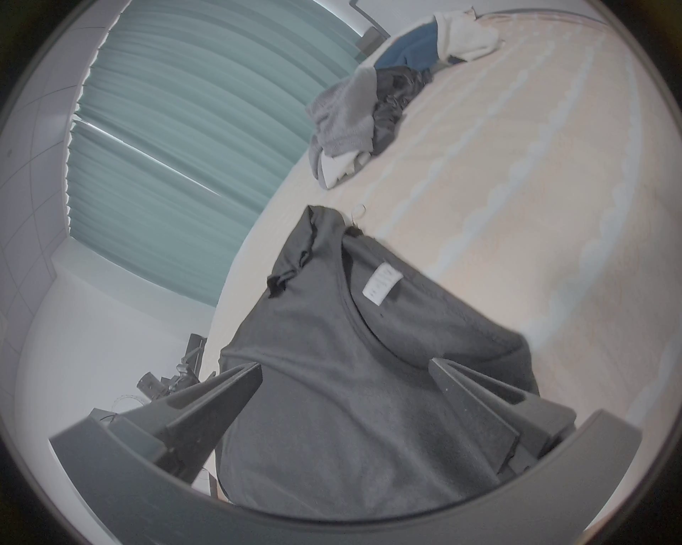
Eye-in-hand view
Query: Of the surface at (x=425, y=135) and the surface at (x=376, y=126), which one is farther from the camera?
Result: The surface at (x=376, y=126) sits farther back.
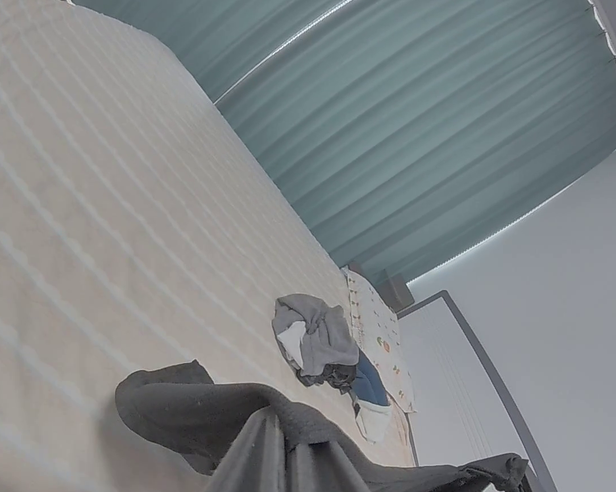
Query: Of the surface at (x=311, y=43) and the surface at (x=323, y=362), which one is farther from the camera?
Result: The surface at (x=311, y=43) sits farther back.
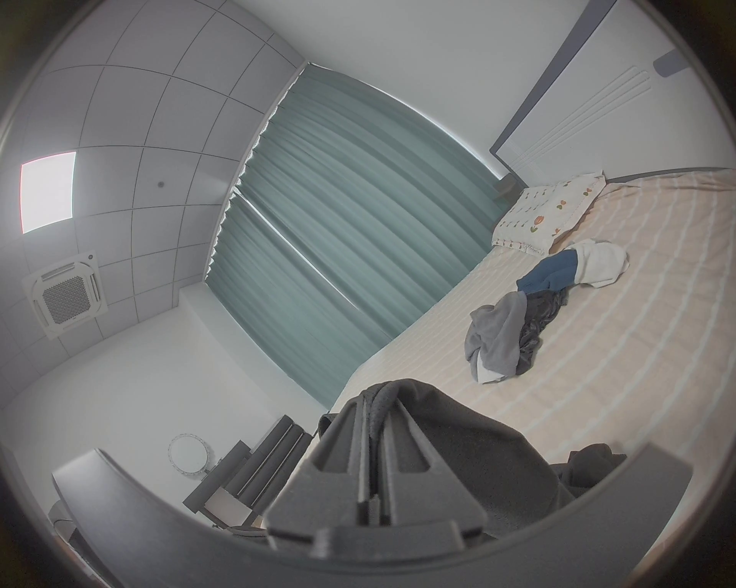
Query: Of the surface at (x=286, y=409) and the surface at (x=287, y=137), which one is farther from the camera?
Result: The surface at (x=286, y=409) sits farther back.
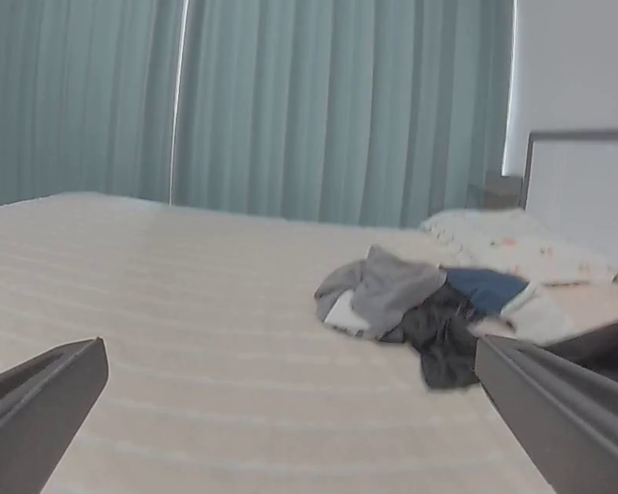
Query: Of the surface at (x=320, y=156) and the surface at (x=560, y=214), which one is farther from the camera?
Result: The surface at (x=320, y=156) sits farther back.
